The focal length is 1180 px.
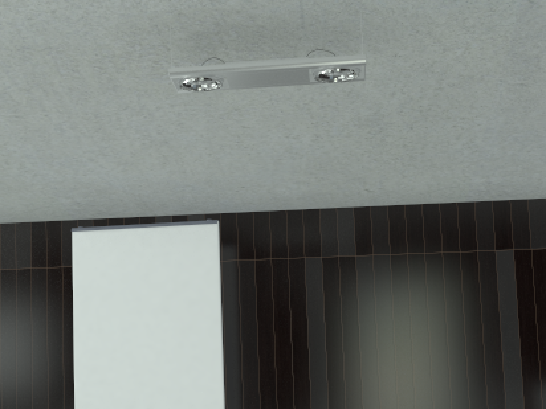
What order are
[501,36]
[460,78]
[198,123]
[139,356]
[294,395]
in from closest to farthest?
[501,36] < [460,78] < [198,123] < [139,356] < [294,395]

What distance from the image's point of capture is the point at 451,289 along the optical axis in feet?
17.8

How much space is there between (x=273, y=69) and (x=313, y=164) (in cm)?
134

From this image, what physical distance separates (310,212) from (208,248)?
0.64 m

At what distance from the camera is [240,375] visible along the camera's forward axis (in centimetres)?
541

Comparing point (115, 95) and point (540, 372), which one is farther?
point (540, 372)

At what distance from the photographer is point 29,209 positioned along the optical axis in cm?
543

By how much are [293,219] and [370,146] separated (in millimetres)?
844

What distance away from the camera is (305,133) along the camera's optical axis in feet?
15.2

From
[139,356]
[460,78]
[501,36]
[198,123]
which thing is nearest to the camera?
[501,36]

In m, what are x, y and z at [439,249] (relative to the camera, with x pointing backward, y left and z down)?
(-5.47, -0.74, 0.21)

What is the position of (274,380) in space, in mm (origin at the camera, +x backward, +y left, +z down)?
(-5397, -8, 807)

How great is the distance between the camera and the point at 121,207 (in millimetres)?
5432

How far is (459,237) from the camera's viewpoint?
547 cm

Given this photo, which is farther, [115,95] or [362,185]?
[362,185]

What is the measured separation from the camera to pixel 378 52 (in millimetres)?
3989

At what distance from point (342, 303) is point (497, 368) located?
0.73 meters

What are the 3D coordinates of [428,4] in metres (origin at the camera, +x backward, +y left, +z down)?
(-3.70, -0.46, -0.60)

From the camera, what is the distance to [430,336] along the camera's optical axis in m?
5.40

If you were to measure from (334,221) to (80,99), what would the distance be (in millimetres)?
1663

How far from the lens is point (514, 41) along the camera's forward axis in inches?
156

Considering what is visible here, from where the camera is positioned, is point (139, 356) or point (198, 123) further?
point (139, 356)

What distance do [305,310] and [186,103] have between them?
4.87 feet
